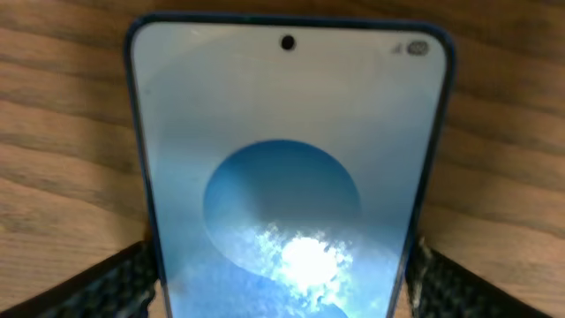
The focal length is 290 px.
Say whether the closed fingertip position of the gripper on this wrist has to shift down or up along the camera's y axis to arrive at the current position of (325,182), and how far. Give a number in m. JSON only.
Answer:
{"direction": "up", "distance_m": 0.028}

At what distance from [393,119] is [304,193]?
29 millimetres

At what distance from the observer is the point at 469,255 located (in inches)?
3.69

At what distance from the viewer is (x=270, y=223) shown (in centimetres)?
8.0

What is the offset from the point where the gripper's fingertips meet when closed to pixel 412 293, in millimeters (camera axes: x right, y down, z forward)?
(44, 12, 1)

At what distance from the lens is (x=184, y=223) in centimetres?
8.1

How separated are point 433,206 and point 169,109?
0.080m

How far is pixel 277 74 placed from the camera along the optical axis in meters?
0.066

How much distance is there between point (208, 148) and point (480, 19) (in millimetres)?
73

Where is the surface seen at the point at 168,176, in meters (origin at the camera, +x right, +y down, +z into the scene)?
(-0.031, 0.005, 0.076)

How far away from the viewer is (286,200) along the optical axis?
78mm

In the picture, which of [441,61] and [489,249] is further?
[489,249]

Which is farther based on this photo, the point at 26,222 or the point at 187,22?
the point at 26,222

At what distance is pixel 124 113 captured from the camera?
0.077 metres

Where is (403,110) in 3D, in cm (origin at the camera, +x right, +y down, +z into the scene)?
(2.9, -1.2, 6.9)

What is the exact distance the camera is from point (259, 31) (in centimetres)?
6.3

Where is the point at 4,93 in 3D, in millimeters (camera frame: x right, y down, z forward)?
(-74, -17, 75)

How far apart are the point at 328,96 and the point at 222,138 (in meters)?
0.028

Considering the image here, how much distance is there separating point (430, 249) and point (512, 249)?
0.091ft

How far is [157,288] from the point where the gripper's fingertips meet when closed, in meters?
0.045

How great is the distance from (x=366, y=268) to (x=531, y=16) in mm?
77

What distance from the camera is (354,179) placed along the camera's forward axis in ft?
0.248

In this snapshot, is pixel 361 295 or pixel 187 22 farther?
pixel 361 295

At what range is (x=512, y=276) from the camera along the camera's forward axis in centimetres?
9.7

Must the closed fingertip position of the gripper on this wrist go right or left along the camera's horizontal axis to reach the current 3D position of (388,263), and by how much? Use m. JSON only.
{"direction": "right", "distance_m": 0.032}
